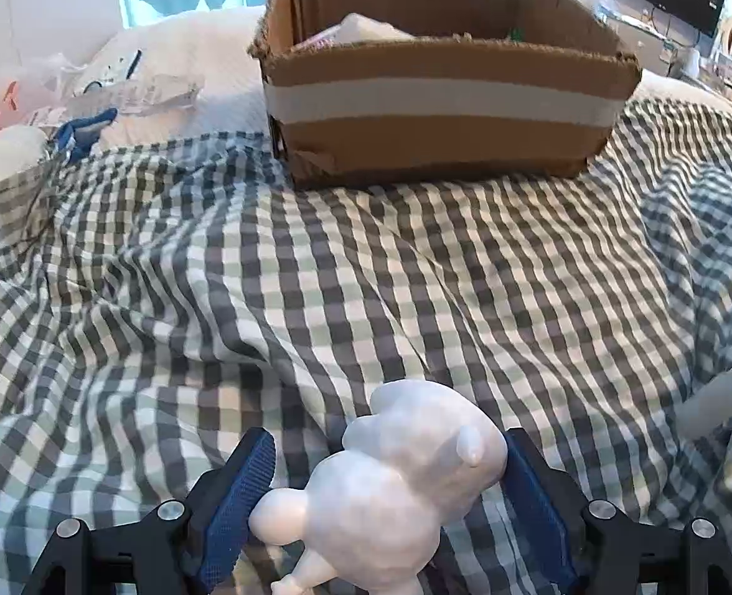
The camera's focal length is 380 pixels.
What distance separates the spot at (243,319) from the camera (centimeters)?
About 14.8 cm.
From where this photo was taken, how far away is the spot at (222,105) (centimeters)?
The spot at (222,105) sits about 37.9 cm away.
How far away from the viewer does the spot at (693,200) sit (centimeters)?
Maybe 26.4 cm.
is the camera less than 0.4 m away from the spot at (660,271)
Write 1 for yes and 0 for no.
1
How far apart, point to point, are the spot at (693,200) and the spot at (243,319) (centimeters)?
Around 40.0 cm.
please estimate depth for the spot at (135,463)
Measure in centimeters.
Around 11.2 cm.
